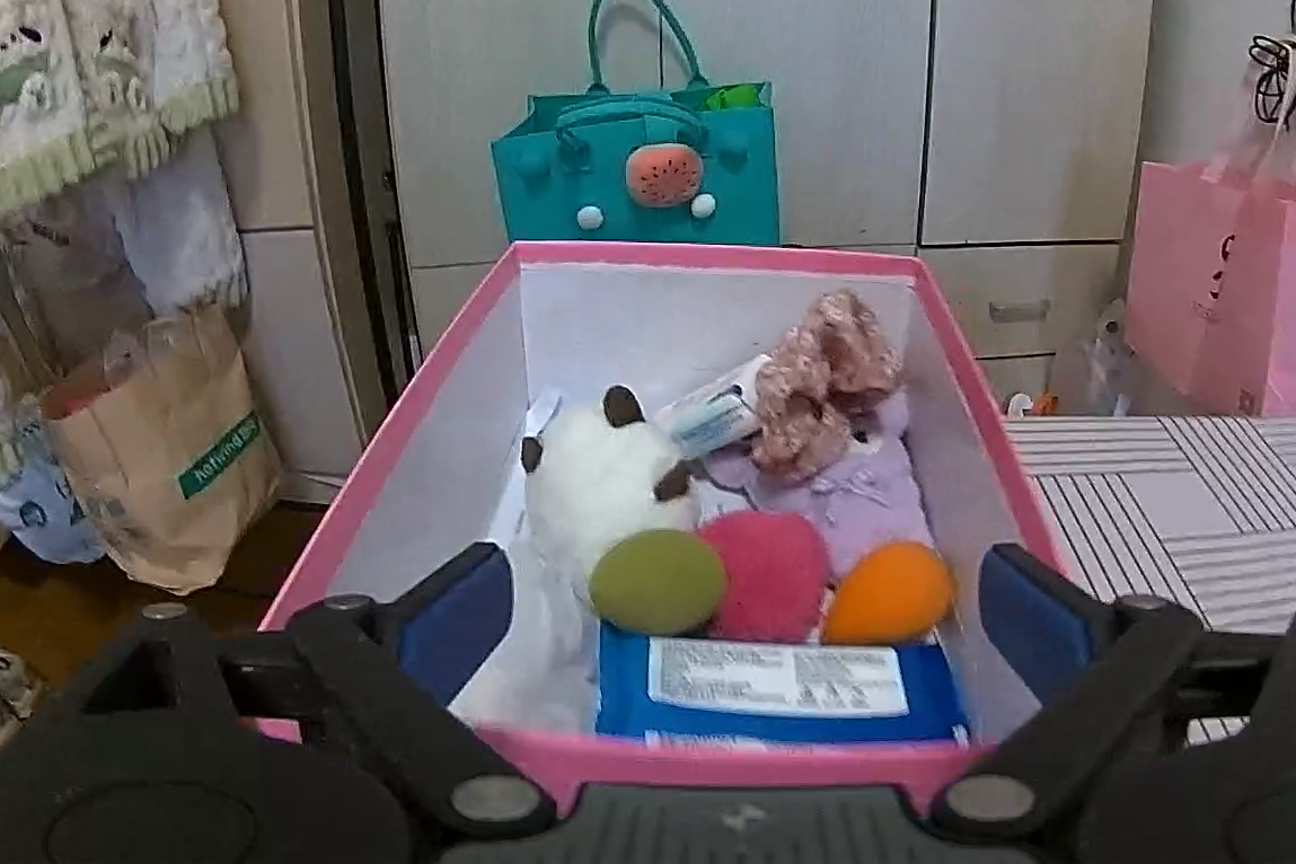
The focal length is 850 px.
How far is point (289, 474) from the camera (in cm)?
134.8
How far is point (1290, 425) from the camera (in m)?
0.489
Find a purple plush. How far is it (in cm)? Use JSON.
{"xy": [861, 504], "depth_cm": 35.9}
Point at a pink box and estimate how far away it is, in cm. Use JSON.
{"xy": [572, 320], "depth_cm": 43.1}
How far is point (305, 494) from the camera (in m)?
1.371
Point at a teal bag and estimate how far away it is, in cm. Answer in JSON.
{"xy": [572, 178], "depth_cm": 86.8}
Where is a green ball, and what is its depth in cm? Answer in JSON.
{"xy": [654, 580], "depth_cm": 29.5}
